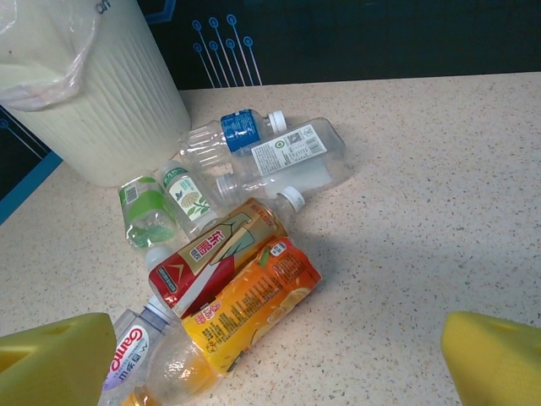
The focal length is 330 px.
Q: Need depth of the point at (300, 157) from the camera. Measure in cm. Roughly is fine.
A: Depth: 40 centimetres.
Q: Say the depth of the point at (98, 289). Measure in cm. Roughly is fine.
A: Somewhere near 42 centimetres.
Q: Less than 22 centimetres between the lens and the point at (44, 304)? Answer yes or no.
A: No
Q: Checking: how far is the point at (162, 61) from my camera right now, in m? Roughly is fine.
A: Depth: 0.53 metres.
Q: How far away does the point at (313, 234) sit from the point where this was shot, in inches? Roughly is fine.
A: The camera is 15 inches from the point at (313, 234).
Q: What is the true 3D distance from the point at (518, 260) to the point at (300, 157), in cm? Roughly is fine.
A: Estimated: 24 centimetres.
